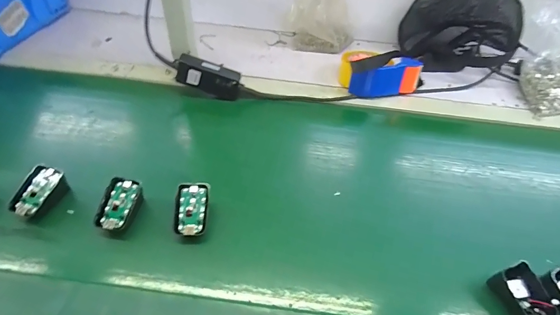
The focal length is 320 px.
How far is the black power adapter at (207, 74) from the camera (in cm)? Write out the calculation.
Edges: (177, 64), (240, 90)
Physical size ≈ 12.7 cm
Size in the image = √((240 − 177)² + (90 − 64)²) = 68 px
Distance = focal length × physical size ÷ size in the image = 320 × 12.7 ÷ 68 = 59.8 cm
